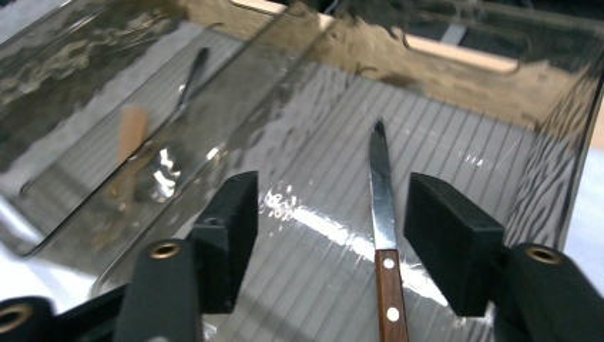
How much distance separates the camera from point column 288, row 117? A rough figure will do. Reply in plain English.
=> The z-distance from the camera to point column 288, row 117 is 21 cm.
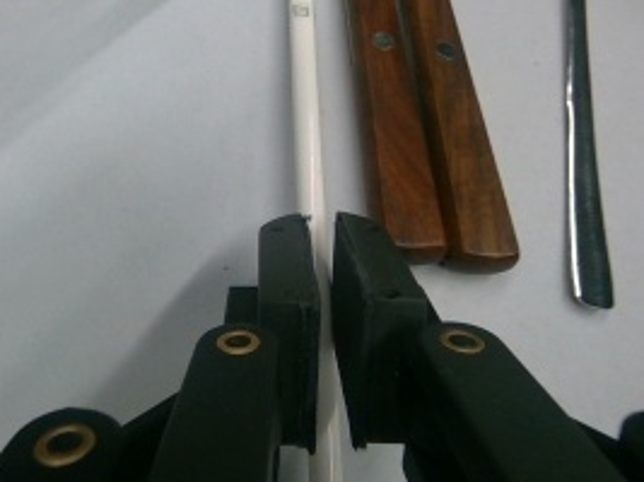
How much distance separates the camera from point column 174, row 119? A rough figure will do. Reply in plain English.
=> The z-distance from the camera to point column 174, row 119 is 13 cm.
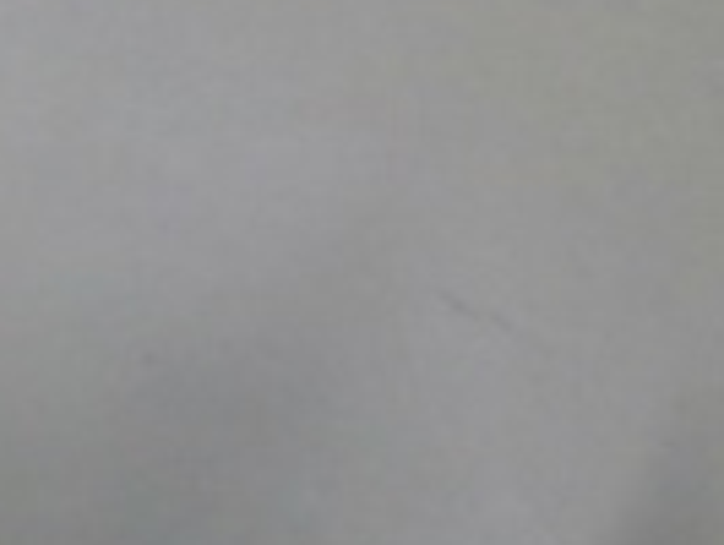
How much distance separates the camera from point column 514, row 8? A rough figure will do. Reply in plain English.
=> The z-distance from the camera to point column 514, row 8 is 21 cm.
